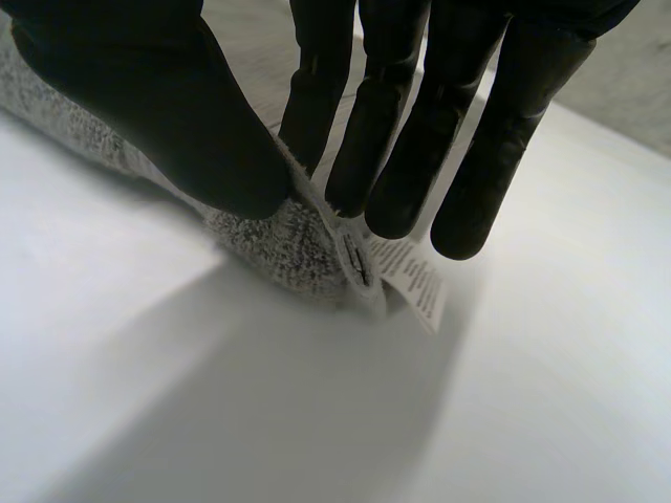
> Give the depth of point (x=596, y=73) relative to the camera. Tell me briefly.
Roughly 550mm from the viewpoint.
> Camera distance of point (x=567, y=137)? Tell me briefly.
Around 482mm.
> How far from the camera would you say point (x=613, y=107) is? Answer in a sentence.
I'd estimate 555mm.
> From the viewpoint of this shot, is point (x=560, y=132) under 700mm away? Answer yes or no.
yes
